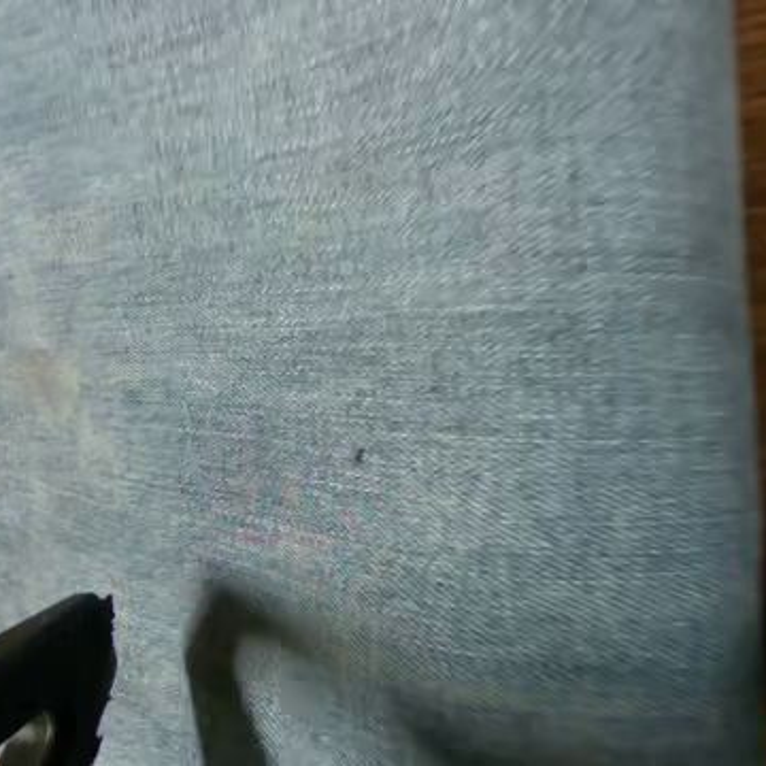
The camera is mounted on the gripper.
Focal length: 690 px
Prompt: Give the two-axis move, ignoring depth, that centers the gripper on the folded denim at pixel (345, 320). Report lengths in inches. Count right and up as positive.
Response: -0.6, 1.5

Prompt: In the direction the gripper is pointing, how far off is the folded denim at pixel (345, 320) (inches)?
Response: 0.7

